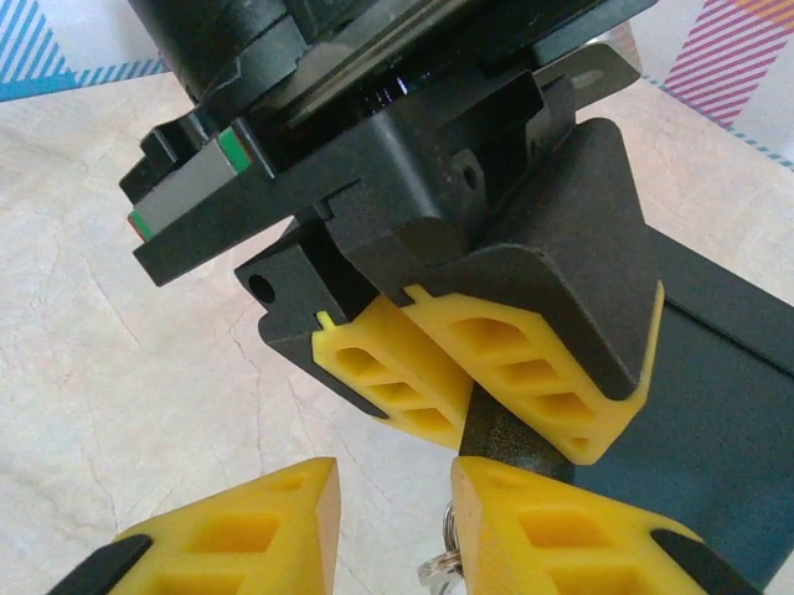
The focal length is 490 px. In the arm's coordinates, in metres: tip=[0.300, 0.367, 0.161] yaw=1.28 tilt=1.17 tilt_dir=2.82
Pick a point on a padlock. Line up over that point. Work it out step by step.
Padlock: at (506, 448)
Spot straight below the gripper: below the image
Offset right in the image ≈ 0.021 m
Offset up in the image ≈ 0.005 m
Image right, in the arm's axes = (cos(yaw), sin(yaw)) = (cos(1.28), sin(1.28)) = (0.287, 0.958)
Image up, in the arm's axes = (-sin(yaw), cos(yaw)) = (-0.958, 0.287)
Move = offset right × image right + offset up × image up = 0.021 × (0.287, 0.958) + 0.005 × (-0.958, 0.287) = (0.001, 0.022) m
New position = tip + move = (0.300, 0.367) + (0.001, 0.022) = (0.301, 0.389) m
Distance to move = √(0.001² + 0.022²) = 0.022 m
Lined up before the move (within 0.02 m)? 0.022 ≥ 0.02, so no
